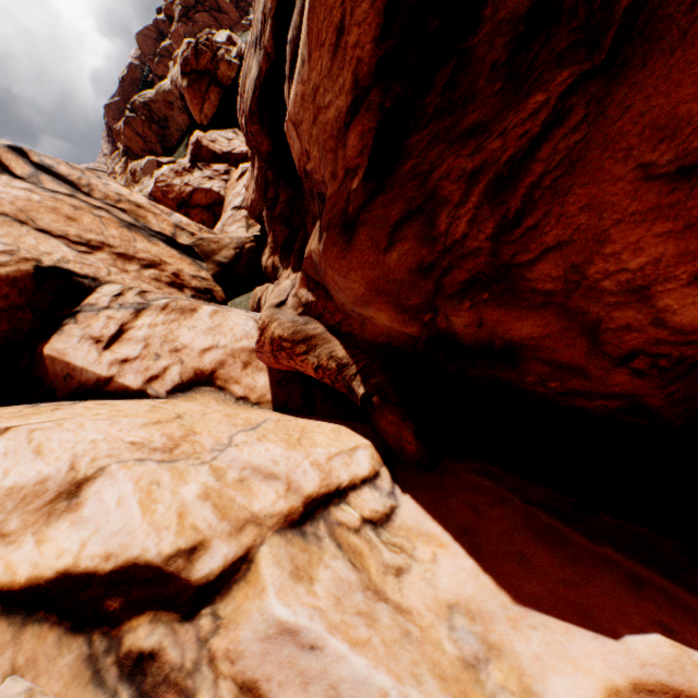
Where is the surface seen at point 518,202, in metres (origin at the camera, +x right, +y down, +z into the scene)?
(2.34, -2.03, 4.82)

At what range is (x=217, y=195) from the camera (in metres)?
31.6

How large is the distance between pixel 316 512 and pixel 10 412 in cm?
961

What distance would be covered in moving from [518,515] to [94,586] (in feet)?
22.0

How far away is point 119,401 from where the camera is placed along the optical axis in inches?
424

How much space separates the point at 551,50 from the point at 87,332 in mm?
14308

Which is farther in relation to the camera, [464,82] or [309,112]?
[309,112]

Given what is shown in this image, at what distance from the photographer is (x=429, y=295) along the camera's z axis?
651 centimetres

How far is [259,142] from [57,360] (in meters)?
10.2

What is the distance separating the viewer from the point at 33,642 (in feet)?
16.1

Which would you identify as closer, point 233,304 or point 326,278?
point 326,278

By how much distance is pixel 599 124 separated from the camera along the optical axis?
416cm

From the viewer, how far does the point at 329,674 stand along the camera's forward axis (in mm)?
4363

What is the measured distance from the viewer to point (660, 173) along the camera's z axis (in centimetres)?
367

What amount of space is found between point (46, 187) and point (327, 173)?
1693cm

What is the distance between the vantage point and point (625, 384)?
5.03 metres

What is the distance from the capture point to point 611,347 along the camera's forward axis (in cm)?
462

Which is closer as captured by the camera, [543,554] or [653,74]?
[653,74]

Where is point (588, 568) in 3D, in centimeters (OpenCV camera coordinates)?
(313, 288, 457)

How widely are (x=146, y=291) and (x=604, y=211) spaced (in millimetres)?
14328

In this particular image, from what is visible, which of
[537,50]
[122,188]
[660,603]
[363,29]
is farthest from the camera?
[122,188]

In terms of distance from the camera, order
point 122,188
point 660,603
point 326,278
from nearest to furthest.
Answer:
point 660,603
point 326,278
point 122,188

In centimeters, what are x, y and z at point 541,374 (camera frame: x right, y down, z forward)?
(315, 42, 571)
